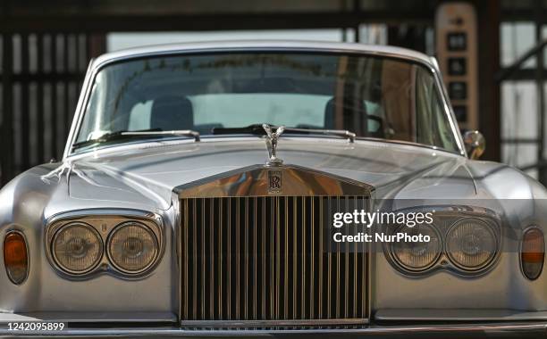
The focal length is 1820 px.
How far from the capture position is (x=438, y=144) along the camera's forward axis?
8.55 m

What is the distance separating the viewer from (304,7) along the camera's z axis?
85.0 feet

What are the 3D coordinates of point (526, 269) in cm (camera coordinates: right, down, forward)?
(84, 33, 605)

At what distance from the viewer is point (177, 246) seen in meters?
5.93

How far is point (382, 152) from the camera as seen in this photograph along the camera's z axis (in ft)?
25.1

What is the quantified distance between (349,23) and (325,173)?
19830 millimetres

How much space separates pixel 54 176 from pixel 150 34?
1886 cm

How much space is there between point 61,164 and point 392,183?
5.57ft

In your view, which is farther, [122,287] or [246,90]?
[246,90]

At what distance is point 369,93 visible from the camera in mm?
8818

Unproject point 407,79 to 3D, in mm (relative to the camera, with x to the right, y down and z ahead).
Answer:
(666, -447, 9082)

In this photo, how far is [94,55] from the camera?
25.6 meters

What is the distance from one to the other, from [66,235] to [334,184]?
2.92 ft

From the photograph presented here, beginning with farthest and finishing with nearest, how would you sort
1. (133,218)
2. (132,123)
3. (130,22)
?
1. (130,22)
2. (132,123)
3. (133,218)

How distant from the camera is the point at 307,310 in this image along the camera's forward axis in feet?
19.6

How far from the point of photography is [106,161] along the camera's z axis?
7280mm

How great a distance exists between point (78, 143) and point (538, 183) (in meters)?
2.50

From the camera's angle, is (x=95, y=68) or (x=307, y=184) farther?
(x=95, y=68)

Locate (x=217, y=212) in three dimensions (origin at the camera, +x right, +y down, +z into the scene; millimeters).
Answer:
(-182, 141, 5940)

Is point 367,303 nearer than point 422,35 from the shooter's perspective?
Yes

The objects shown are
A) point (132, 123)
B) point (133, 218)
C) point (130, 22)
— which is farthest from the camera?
point (130, 22)

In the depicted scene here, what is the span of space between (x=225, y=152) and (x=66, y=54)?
63.0ft

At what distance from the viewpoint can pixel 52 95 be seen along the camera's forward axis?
87.0 feet
